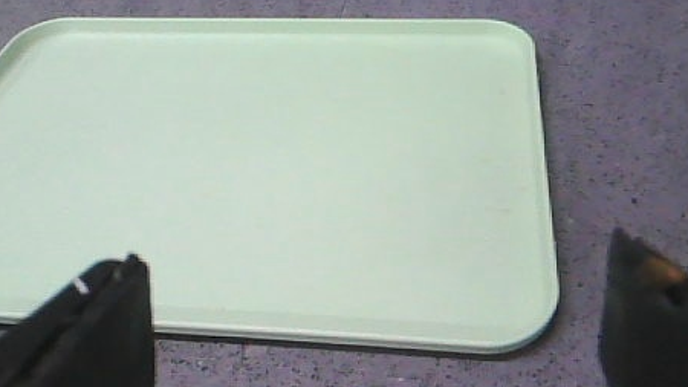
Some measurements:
Query: Left/right offset of the light green tray at 317,179 with respect to the end effector?
[A] left: 28 millimetres [B] right: 28 millimetres
Result: [A] left: 28 millimetres
Query: What is the projected distance from the fingertips to the light green tray at 317,179 along the approach direction?
[A] 131 millimetres [B] 629 millimetres [C] 60 millimetres [D] 287 millimetres
Result: [D] 287 millimetres
